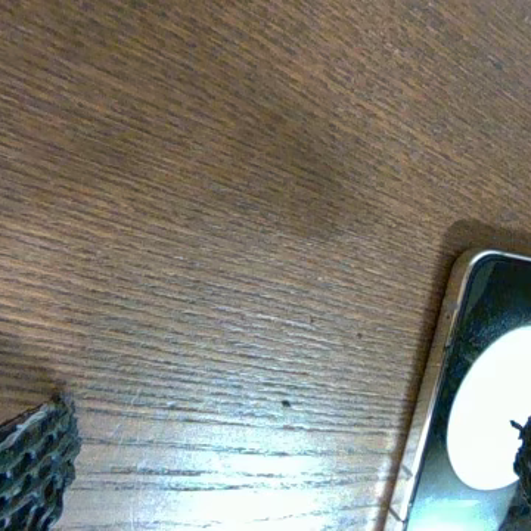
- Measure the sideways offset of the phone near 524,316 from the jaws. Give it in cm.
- The side-to-side move that centers the gripper on the phone near 524,316 is 6.7 cm to the right.
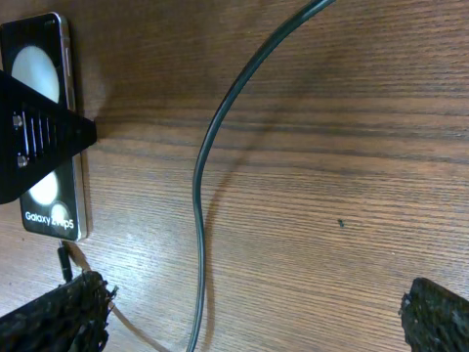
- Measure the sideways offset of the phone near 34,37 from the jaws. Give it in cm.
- The side-to-side move that centers the gripper on the phone near 34,37 is 16.3 cm to the left.
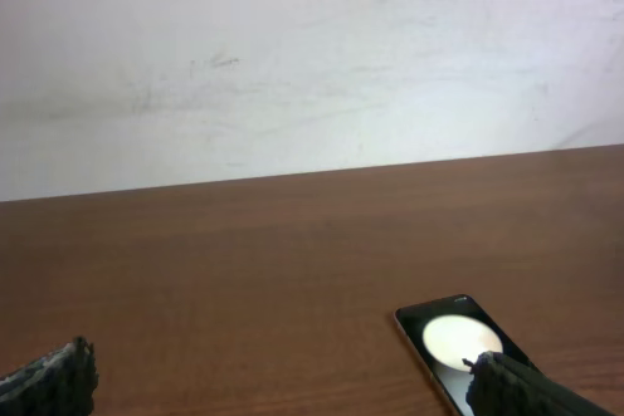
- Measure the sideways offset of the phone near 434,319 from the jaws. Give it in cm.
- The side-to-side move that centers the gripper on the phone near 434,319 is 11.8 cm to the right.
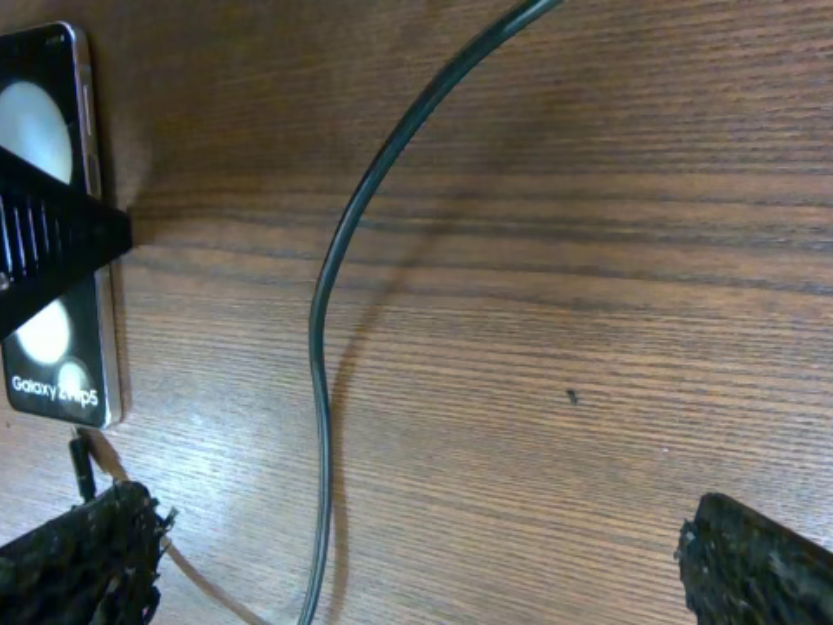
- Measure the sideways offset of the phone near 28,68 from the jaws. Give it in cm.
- The side-to-side move that centers the gripper on the phone near 28,68 is 16.3 cm to the left.
